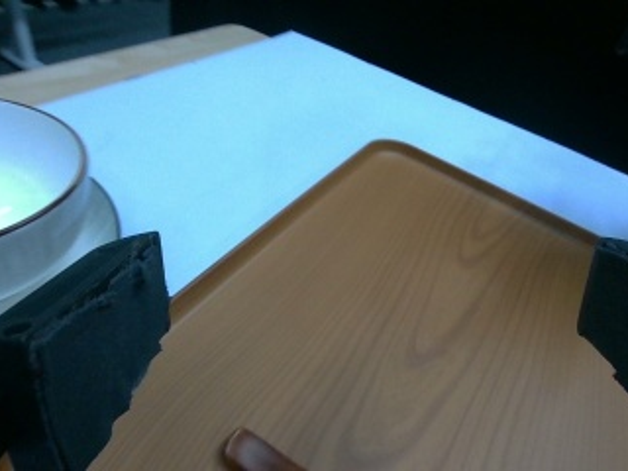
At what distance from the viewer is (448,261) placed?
30.2 centimetres

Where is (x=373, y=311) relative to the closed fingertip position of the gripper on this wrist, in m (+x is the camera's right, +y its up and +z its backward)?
(0.021, -0.038, -0.143)

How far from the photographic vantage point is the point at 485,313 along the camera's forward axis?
0.893 feet

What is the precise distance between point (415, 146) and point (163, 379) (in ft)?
1.072

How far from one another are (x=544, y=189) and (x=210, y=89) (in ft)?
1.147

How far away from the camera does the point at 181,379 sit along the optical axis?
0.668ft

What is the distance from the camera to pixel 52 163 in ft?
0.696

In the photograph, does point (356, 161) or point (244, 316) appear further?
point (356, 161)

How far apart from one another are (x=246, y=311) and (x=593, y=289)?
0.609 feet

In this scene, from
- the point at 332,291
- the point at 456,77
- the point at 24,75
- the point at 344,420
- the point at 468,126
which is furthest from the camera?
the point at 456,77

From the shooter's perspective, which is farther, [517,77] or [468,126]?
[517,77]

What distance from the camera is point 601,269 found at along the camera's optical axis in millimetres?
79

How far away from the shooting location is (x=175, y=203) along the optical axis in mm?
299

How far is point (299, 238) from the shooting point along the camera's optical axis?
292mm

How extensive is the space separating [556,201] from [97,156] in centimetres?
40.3

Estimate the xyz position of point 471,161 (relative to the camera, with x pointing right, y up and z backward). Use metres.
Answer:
(0.161, 0.075, -0.426)

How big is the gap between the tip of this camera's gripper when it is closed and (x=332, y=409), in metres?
0.121

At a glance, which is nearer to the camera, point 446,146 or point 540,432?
point 540,432

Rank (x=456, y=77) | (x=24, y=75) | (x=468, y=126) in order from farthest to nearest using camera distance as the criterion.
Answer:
(x=456, y=77), (x=468, y=126), (x=24, y=75)

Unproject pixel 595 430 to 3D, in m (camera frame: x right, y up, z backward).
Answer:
(0.153, -0.106, -0.222)

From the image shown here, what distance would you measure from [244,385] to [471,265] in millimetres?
185

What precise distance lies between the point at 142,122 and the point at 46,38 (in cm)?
189.3

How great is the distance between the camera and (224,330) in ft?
0.747

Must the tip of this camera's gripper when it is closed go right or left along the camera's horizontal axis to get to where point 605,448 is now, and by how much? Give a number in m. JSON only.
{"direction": "right", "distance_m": 0.139}

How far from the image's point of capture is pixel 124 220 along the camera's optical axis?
276 millimetres

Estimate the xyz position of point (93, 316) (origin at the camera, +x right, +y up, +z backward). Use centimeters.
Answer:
(-3.3, -1.2, -6.5)

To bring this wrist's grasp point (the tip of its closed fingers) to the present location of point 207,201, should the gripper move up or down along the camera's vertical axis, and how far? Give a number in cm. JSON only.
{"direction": "up", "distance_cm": 3.2}
